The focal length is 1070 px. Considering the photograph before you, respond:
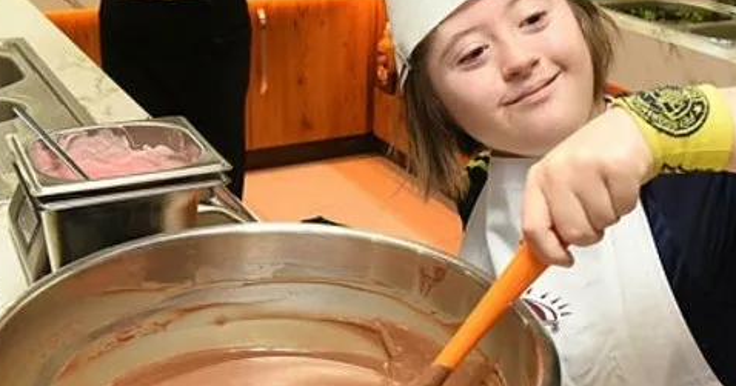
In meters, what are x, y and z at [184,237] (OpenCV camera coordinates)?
(-0.15, 0.04, 0.89)

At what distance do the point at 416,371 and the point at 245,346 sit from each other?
0.15m

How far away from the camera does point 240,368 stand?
907 mm

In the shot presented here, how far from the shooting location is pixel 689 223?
1.05 m

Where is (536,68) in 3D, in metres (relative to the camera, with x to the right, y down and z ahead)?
(0.16, -0.12, 1.01)

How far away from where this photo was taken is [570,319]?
1110 millimetres

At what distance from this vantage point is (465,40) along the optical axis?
3.47ft

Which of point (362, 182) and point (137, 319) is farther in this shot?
point (362, 182)

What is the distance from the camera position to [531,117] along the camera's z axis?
1.03m

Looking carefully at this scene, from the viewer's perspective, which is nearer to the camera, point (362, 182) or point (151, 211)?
point (151, 211)

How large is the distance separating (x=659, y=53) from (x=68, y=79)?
4.70 ft

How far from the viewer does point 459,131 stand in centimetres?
118

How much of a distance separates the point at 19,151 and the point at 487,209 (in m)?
0.50

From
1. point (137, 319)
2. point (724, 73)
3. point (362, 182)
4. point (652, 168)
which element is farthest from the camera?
point (362, 182)

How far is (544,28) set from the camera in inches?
41.1

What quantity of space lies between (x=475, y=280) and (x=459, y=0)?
0.34 m

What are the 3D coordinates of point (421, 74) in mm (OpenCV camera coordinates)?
(56, -124, 1126)

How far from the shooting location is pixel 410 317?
89 cm

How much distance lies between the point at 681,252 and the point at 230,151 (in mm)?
1712

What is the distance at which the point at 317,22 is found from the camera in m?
3.72

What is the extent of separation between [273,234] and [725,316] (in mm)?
476

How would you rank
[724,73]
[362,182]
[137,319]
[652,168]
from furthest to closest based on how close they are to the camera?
1. [362,182]
2. [724,73]
3. [137,319]
4. [652,168]

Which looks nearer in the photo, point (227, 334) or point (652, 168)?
point (652, 168)
